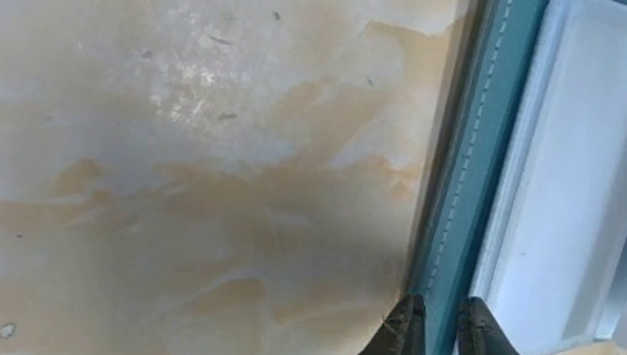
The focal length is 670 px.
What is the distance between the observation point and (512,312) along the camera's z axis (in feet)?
0.562

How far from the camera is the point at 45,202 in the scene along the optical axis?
10.7 cm

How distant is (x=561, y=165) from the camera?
6.29 inches

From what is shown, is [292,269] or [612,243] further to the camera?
[612,243]

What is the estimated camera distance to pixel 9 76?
100 mm

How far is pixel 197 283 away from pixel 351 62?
0.049m

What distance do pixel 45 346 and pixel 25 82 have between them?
42 mm

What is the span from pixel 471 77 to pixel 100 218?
0.077 m

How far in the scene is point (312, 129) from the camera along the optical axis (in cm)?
12.7

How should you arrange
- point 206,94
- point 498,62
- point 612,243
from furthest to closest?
point 612,243 > point 498,62 > point 206,94

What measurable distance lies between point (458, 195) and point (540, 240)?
0.119 ft

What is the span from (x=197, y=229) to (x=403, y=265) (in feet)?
0.166

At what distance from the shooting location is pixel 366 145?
13.4 cm

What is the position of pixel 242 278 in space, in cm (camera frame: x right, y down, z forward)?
(-1.3, 1.9, 12.9)

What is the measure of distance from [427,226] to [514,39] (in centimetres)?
4.5

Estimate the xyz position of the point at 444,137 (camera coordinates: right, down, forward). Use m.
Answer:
(0.029, -0.009, 0.144)

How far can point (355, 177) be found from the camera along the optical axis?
0.135 meters

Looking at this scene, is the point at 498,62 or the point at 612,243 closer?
the point at 498,62

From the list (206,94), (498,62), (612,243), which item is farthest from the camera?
(612,243)

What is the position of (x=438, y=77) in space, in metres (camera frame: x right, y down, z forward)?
(0.026, -0.021, 0.138)

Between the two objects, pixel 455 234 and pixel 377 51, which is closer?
pixel 377 51

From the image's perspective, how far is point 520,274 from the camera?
0.547 ft

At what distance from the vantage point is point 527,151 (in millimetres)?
150
